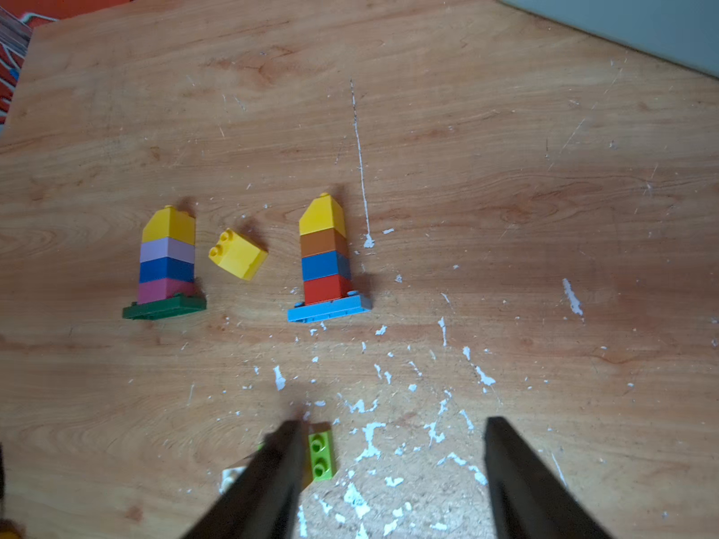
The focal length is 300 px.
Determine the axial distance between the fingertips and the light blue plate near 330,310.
5.6 in.
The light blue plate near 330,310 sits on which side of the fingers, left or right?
Left.
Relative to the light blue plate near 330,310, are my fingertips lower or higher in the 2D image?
Lower.
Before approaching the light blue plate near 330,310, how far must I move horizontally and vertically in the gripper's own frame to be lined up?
Left: 2.0 in, down: 2.2 in.
